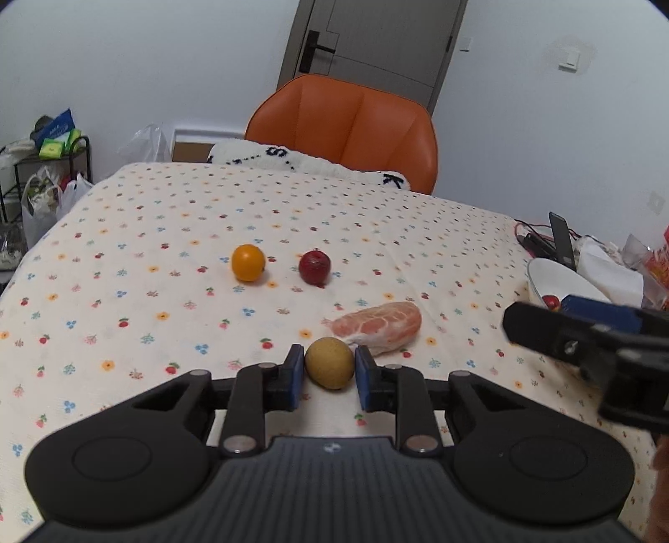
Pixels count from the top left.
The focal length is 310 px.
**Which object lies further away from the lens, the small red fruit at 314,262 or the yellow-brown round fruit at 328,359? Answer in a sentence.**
Checking the small red fruit at 314,262 against the yellow-brown round fruit at 328,359, the farther from the camera turns out to be the small red fruit.

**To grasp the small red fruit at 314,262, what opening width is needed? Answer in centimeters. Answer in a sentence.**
The width across the small red fruit at 314,262 works out to 2.3 cm.

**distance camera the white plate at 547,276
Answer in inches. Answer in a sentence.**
The depth of the white plate at 547,276 is 12.1 in.

